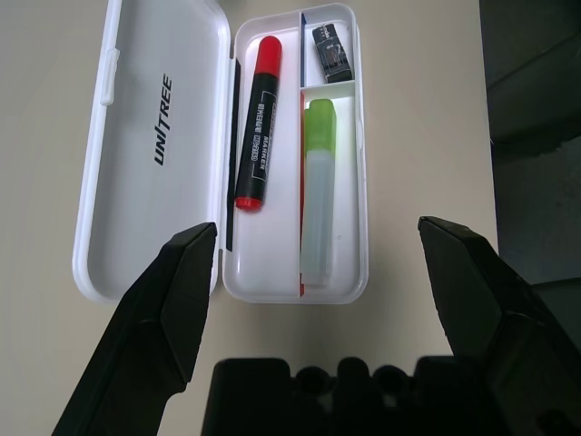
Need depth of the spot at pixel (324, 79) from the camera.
around 0.241 meters

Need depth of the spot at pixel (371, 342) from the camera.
around 0.195 meters

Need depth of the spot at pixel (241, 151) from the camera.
around 0.234 meters

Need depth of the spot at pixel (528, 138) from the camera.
around 0.376 meters

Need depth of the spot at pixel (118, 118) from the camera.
around 0.168 meters

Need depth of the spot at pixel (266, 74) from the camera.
around 0.238 meters

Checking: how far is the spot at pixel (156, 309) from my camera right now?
around 0.079 meters

